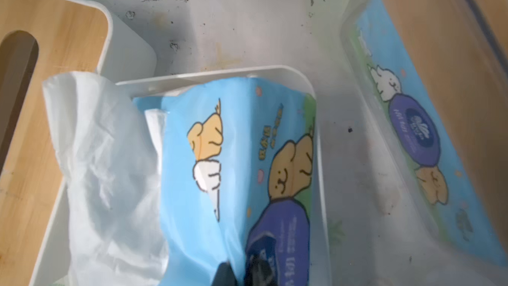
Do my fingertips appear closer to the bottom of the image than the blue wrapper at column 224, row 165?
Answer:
yes
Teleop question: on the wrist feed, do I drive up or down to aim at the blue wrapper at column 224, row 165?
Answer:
up
